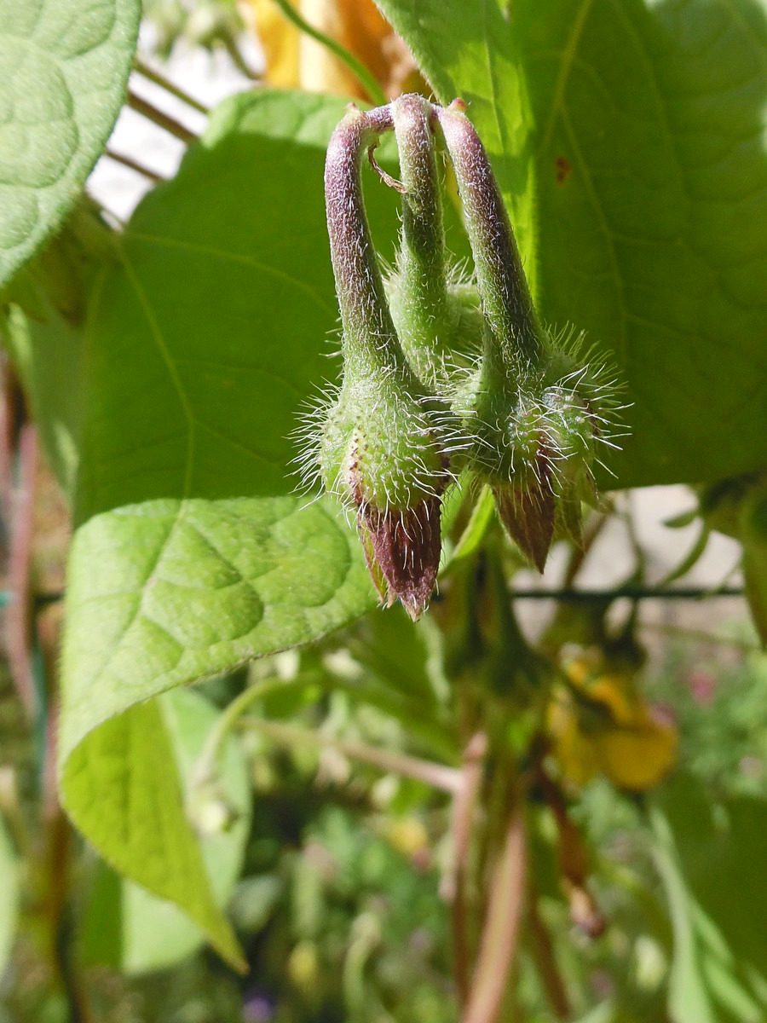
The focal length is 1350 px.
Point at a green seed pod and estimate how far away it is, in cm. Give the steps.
Location: (377, 397)
Endpoints: (348, 111), (414, 618)
Apparent size = sqrt((414 - 348)**2 + (618 - 111)**2) = 511 px
Physical size ~ 3.9 cm
Distance from the camera = focal length * physical size / apparent size = 1350 * 3.9 / 511 = 10.3 cm
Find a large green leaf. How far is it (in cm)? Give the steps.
Location: (191, 471)
Endpoints: (129, 876), (265, 91)
Apparent size = sqrt((265 - 129)**2 + (876 - 91)**2) = 797 px
Physical size ~ 7.8 cm
Distance from the camera = focal length * physical size / apparent size = 1350 * 7.8 / 797 = 13.2 cm
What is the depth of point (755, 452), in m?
0.129
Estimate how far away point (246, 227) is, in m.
0.138
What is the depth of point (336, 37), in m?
0.178
